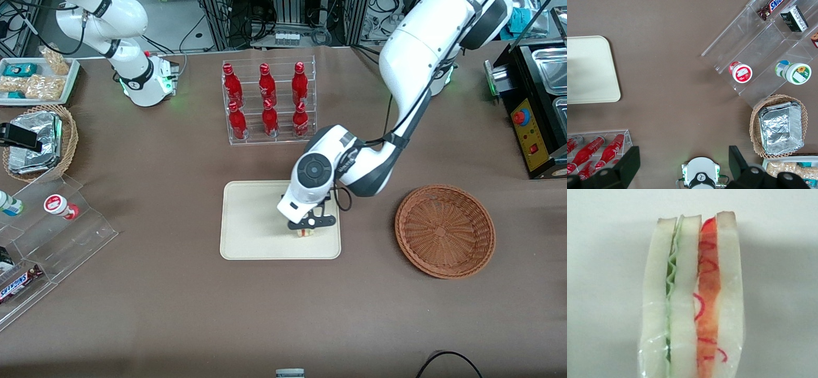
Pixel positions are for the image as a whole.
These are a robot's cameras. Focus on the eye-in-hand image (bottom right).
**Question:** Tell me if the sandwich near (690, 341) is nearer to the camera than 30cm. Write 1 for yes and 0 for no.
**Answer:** 1

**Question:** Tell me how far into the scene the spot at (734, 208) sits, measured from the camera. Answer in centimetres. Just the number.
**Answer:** 22.5

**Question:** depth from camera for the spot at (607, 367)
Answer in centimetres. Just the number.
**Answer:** 26.1

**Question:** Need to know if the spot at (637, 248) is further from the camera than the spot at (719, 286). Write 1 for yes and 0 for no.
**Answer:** 1

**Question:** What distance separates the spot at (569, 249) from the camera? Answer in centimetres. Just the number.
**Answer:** 23.6

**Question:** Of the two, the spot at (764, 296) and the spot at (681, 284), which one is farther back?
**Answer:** spot at (764, 296)

